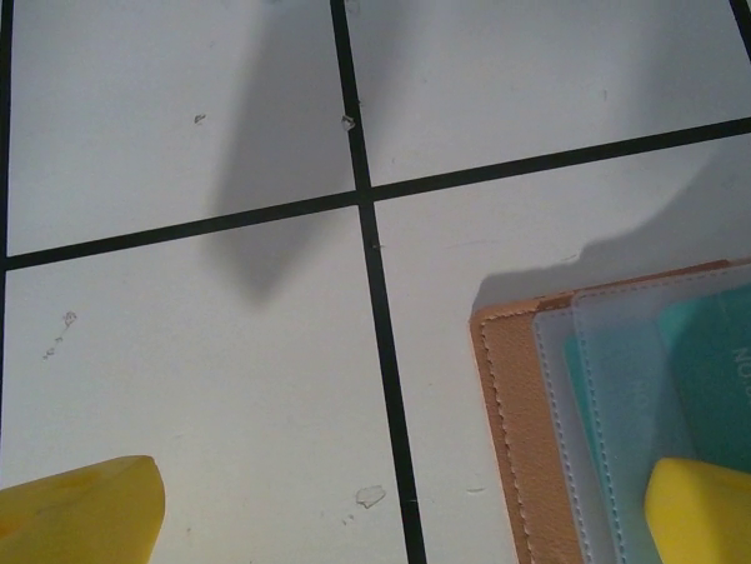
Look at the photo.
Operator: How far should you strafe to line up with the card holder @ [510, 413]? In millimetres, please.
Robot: Right by 22 millimetres.
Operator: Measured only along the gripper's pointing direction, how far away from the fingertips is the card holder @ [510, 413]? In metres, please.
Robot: 0.015 metres.
